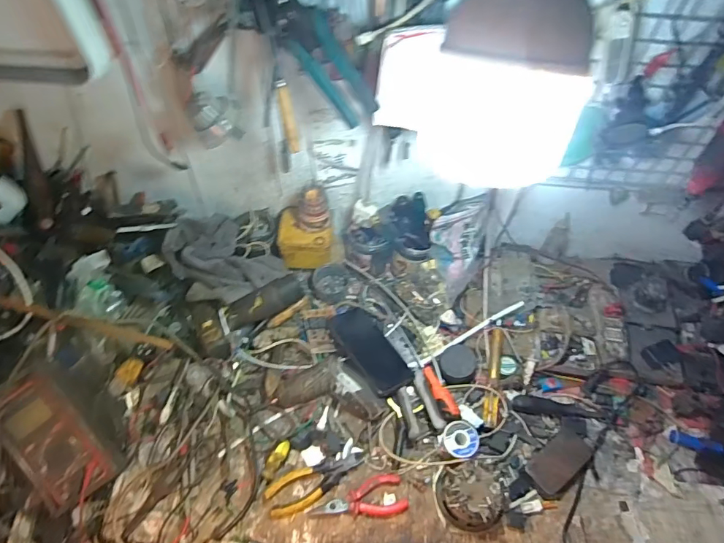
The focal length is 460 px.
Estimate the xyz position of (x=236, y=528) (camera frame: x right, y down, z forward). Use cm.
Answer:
(-18.5, 37.7, 63.9)

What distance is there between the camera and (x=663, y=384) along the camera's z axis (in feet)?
2.61

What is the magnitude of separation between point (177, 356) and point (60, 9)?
526 millimetres

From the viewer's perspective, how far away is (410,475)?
69.9 centimetres

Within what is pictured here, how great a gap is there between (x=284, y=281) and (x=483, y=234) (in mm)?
353

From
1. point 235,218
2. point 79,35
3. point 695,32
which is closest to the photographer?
point 79,35

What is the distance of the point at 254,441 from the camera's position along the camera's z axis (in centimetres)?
70.1

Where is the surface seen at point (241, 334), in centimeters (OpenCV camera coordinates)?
(-20.8, 11.0, 76.8)

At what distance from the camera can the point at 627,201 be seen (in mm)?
836

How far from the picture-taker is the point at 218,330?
0.75 metres

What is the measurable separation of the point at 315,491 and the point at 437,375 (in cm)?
27.4

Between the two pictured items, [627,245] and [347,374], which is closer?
[347,374]

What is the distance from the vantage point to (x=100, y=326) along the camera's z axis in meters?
0.71

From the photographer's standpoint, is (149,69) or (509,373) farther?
(509,373)

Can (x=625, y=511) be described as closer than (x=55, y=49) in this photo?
No

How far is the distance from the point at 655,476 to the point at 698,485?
0.07m

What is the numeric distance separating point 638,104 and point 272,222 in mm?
601

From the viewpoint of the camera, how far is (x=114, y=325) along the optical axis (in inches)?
28.64

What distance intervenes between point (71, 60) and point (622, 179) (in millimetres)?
808

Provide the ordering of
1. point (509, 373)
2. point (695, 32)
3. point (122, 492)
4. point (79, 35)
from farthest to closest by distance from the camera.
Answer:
point (509, 373), point (122, 492), point (695, 32), point (79, 35)

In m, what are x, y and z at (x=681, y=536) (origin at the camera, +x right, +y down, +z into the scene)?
(0.459, 0.386, 0.672)

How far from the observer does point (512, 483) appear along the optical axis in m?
0.71

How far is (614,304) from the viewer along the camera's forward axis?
2.748ft
